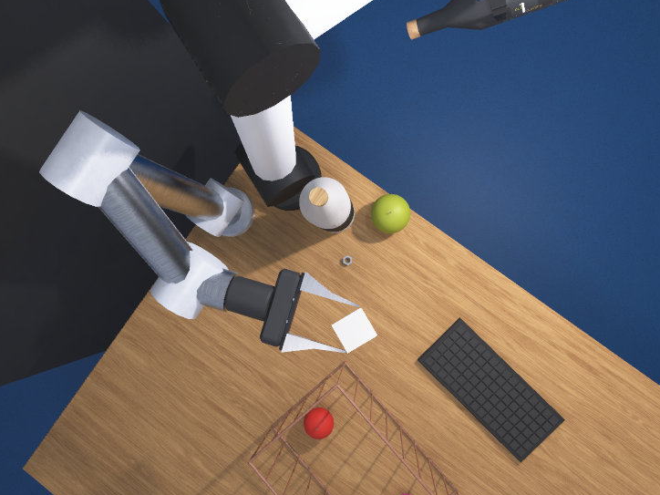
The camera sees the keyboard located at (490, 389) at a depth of 1.073 metres.
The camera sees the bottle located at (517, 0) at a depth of 0.785 metres.
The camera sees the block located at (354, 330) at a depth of 0.727 metres.
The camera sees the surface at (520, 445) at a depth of 1.065 metres.
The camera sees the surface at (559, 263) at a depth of 1.871 metres.
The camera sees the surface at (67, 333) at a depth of 1.551 metres.
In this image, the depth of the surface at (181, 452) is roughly 1.151 metres.
